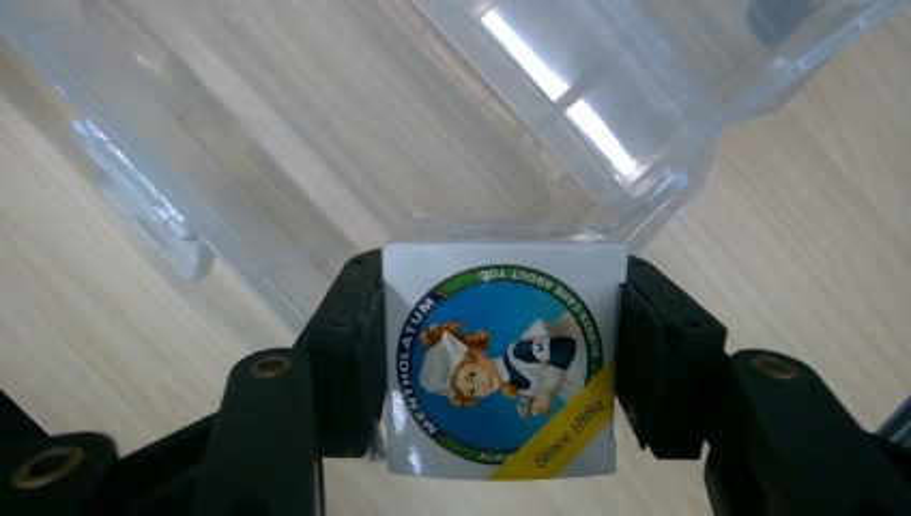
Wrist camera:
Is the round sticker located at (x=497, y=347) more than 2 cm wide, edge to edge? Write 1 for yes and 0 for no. 1
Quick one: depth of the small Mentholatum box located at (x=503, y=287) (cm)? Maybe 8.0 cm.
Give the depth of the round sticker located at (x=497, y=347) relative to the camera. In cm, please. It's roughly 8.2 cm from the lens.
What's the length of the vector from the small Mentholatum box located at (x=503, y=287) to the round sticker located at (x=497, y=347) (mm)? My estimate is 11 mm.
